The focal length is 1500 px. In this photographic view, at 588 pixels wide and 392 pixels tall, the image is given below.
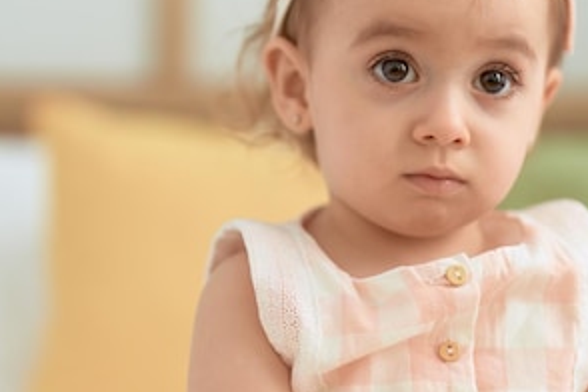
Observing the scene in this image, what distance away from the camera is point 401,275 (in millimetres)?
909

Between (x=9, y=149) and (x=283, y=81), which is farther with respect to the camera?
(x=9, y=149)

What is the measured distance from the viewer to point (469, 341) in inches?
35.6

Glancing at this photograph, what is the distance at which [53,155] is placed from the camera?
6.41 feet

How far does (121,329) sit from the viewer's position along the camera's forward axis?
180 cm

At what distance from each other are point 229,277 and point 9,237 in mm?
1171

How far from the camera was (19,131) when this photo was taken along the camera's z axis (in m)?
2.43

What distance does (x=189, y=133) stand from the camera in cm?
205

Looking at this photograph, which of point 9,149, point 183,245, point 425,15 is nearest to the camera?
point 425,15

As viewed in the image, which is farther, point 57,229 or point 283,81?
point 57,229

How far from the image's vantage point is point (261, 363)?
2.93 ft

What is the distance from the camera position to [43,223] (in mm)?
2045

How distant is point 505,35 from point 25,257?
49.9 inches

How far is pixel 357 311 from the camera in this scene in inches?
35.6

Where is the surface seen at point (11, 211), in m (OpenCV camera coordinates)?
(-0.39, 0.02, 2.07)

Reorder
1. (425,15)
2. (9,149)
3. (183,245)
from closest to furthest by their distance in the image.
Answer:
1. (425,15)
2. (183,245)
3. (9,149)

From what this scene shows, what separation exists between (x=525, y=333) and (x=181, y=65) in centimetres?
158

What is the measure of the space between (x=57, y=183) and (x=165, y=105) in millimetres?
515

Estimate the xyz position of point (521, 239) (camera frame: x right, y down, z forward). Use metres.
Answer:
(0.15, 0.03, 0.97)

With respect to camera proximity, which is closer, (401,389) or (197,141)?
(401,389)

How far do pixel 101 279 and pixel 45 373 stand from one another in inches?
5.3

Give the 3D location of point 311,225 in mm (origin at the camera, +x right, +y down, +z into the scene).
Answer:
(11, 19, 1002)

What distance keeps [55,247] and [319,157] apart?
98cm
